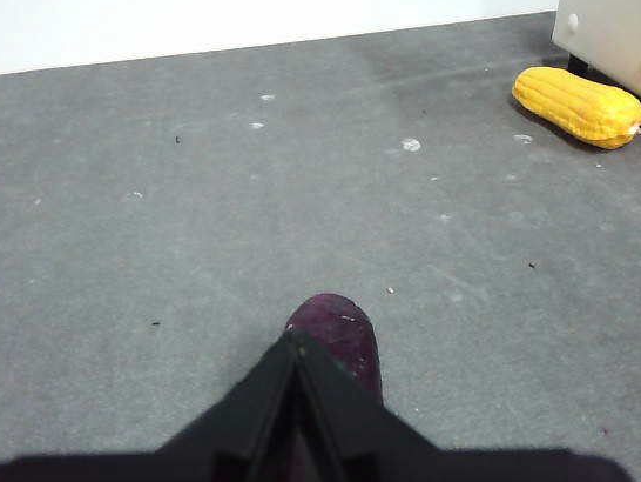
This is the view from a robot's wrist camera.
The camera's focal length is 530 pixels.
Q1. width of the yellow bumpy corn cob?
A1. 4.8 cm.

Q2. Quick check: how far is the yellow bumpy corn cob at x=577, y=104 from the table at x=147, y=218?
A2. 34.0 cm.

